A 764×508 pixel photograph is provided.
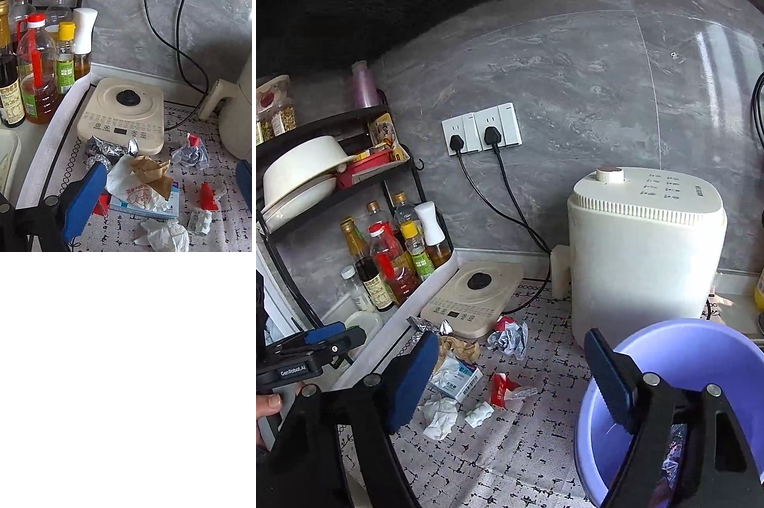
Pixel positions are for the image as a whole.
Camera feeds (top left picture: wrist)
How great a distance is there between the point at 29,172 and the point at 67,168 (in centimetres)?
7.6

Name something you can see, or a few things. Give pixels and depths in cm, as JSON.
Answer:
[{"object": "small blue-and-white cardboard box", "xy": [167, 207], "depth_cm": 25.6}, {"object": "red torn sachet", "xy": [207, 196], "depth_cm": 27.2}, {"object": "small crushed white carton", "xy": [201, 222], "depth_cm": 24.3}, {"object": "grey crumpled packet", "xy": [191, 157], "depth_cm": 32.2}, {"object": "crumpled white tissue", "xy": [170, 240], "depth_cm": 21.9}]

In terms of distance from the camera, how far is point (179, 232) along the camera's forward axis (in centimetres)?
22.8

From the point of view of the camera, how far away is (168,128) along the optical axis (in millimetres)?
404

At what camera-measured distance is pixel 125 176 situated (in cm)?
28.1

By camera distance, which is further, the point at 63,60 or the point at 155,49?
the point at 155,49

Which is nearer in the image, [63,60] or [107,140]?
[107,140]

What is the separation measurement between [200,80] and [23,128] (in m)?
0.460

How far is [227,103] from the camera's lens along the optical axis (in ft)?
1.305

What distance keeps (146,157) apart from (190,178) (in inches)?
4.38

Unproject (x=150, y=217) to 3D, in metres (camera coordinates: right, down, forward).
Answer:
(0.031, 0.143, 0.266)

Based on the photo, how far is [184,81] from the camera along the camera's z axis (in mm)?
484

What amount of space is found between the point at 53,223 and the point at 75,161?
266 mm

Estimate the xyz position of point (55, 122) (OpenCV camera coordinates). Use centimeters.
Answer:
(-13.8, -0.5, 34.6)

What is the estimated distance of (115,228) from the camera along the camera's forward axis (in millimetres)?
248

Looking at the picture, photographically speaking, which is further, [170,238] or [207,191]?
[207,191]

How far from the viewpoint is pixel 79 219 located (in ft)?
0.274

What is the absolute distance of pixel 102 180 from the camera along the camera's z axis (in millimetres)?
118
